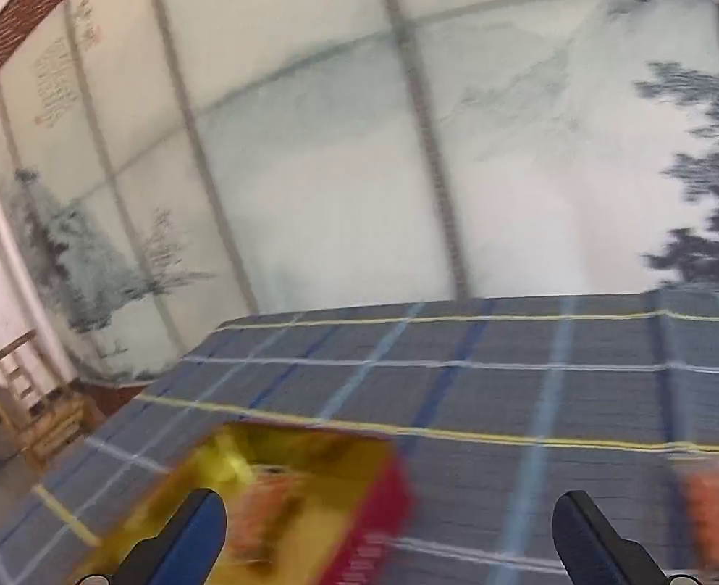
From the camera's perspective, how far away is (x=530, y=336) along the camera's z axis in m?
0.46

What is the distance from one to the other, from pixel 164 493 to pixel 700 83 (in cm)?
79.1

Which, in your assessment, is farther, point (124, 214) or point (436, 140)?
point (124, 214)

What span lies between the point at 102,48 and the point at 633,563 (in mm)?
1394

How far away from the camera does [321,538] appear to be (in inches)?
10.70

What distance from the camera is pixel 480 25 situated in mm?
571

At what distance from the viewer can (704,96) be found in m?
0.44

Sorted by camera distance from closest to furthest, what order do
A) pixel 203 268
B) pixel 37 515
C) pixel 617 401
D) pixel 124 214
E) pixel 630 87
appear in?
pixel 617 401 < pixel 37 515 < pixel 630 87 < pixel 203 268 < pixel 124 214

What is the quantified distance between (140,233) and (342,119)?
784 mm

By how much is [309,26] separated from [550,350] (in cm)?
66.2

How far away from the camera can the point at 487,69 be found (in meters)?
0.60

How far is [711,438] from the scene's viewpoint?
237mm

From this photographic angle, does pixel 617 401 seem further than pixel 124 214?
No

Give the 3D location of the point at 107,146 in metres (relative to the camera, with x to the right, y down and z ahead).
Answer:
(-0.732, -0.454, 1.112)

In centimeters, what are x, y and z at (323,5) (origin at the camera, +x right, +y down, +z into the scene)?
(-7.0, -50.7, 66.3)

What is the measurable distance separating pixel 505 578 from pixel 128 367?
1670 mm

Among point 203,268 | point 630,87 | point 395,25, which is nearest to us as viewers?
point 630,87

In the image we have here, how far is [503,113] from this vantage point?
2.013ft

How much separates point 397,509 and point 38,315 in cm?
300.1

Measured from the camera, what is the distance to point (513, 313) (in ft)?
1.71

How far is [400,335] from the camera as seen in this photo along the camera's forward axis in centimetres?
54.6

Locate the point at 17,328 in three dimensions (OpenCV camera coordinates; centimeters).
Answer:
(-237.7, 12.1, 242.0)

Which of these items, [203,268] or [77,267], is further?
[77,267]
